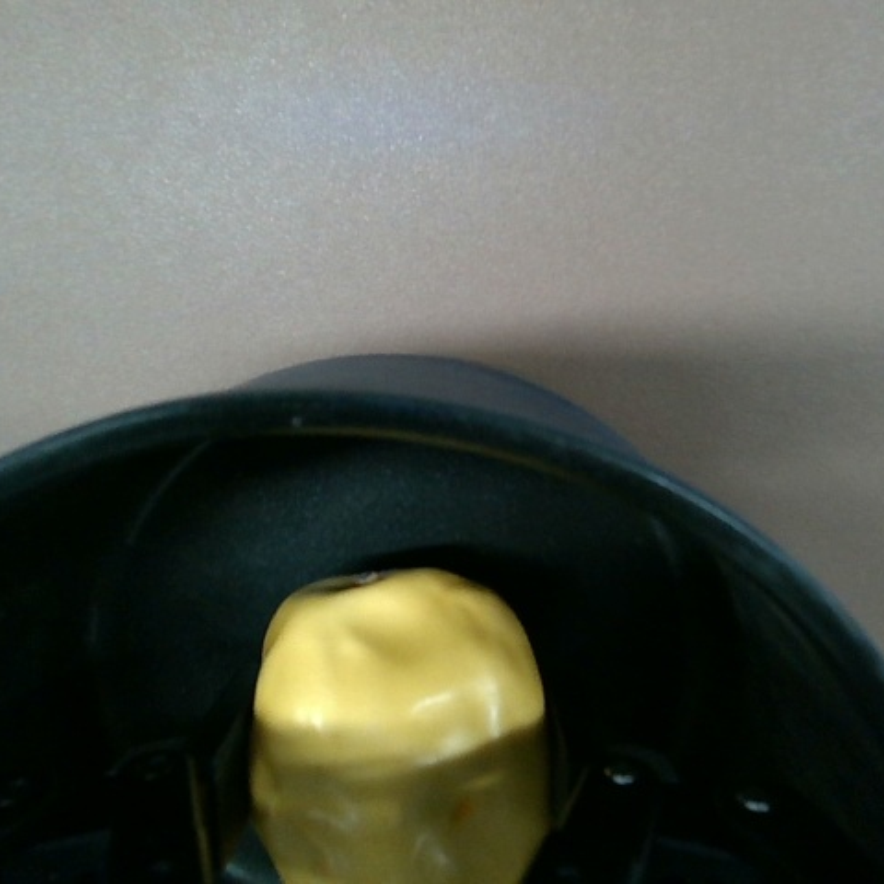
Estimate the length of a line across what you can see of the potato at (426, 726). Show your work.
Real span: about 5.3 cm
Opposite edges: (251, 726), (546, 726)
Span in the image = 546 - 251 = 295 px
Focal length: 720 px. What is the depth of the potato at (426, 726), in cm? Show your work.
Depth = focal length * real span / span in the image = 720 * 5.3 / 295 = 12.9 cm
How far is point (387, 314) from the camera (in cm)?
16.0
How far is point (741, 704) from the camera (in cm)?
15.4
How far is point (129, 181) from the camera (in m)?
0.154
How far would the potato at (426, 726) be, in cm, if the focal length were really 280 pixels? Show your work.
Depth = focal length * real span / span in the image = 280 * 5.3 / 295 = 5.0 cm
